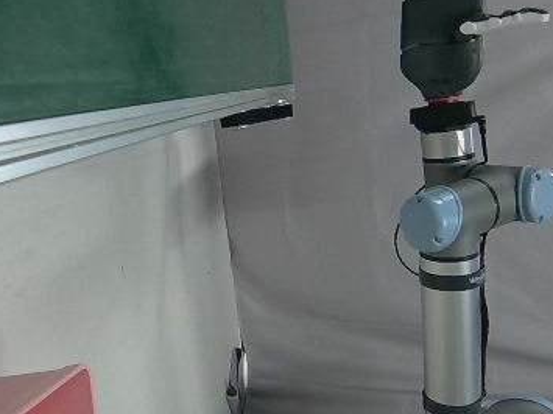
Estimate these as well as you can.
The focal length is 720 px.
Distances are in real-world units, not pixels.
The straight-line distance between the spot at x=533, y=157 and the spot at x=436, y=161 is 410 millimetres.
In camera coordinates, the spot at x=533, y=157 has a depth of 1360 millimetres.
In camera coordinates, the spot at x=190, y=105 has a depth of 483 millimetres.
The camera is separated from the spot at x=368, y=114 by 1393 millimetres.
